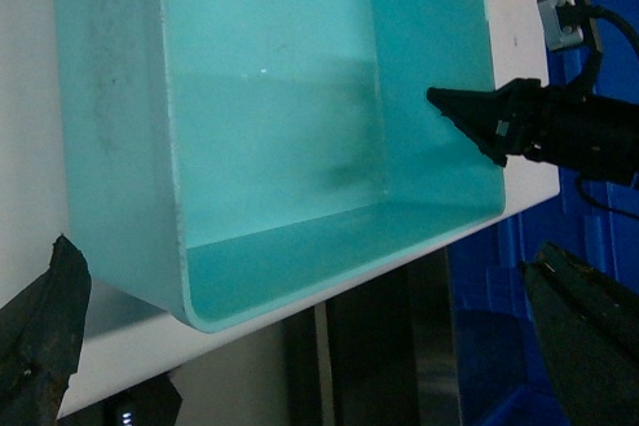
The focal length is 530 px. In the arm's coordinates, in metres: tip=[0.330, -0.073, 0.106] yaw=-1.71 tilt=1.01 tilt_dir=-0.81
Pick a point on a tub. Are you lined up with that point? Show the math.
Tub: pixel (267, 61)
Where the gripper would land if lowered straight down: (1, 268)
Gap right in the image ≈ 0.163 m
Gap up in the image ≈ 0.133 m
Image right, in the arm's axes = (cos(yaw), sin(yaw)) = (cos(-1.71), sin(-1.71)) = (-0.139, -0.990)
Image up, in the arm's axes = (-sin(yaw), cos(yaw)) = (0.990, -0.139)
Move = gap right × image right + gap up × image up = 0.163 × (-0.139, -0.990) + 0.133 × (0.990, -0.139) = (0.109, -0.180) m
Target = tip + move = (0.330, -0.073) + (0.109, -0.180) = (0.439, -0.253) m
Length of the move = √(0.109² + (-0.180)²) = 0.210 m
Lined up (within 0.02 m)? 0.210 ≥ 0.02, so no
